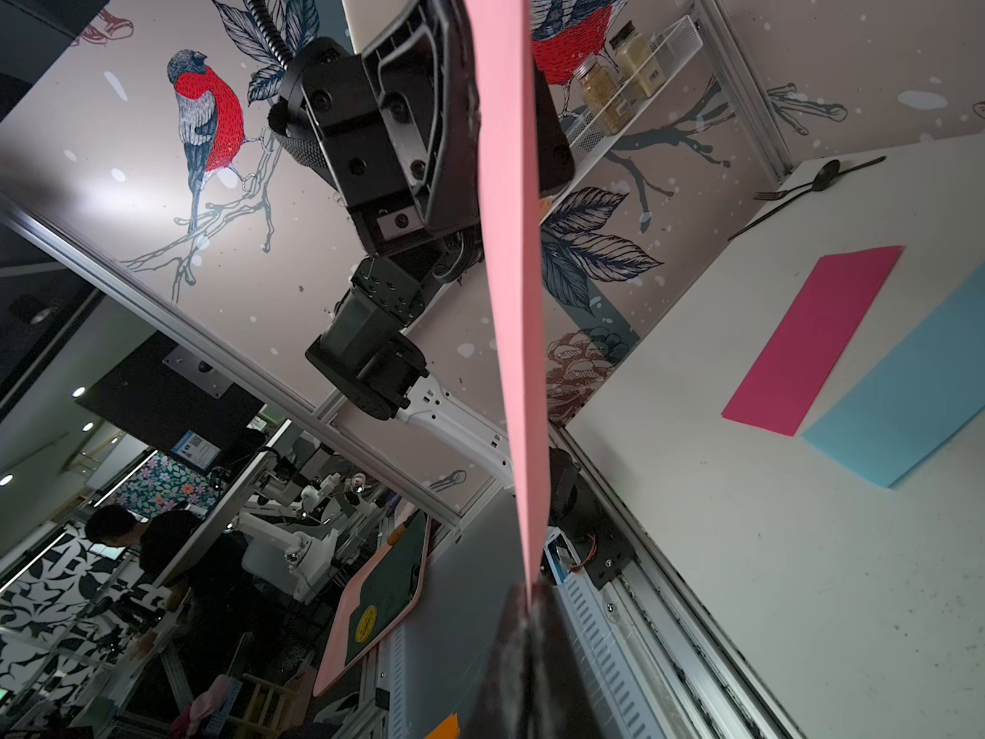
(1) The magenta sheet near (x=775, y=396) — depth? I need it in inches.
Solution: Looks like 21.9 in.
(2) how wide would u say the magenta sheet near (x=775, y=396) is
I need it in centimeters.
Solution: Close to 9.9 cm.
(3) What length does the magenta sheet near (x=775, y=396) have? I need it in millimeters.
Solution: 297 mm or so.
